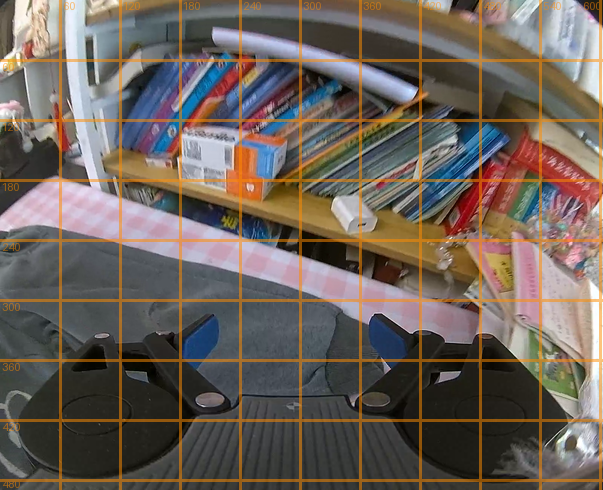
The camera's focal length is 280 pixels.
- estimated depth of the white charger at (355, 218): 338 millimetres
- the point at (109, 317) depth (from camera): 242 millimetres
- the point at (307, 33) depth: 389 millimetres
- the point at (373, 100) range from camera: 287 millimetres
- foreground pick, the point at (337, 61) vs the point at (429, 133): The point at (337, 61)
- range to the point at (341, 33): 369 millimetres
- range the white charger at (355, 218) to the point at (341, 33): 330 millimetres
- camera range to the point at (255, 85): 330 millimetres
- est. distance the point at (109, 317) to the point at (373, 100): 376 millimetres
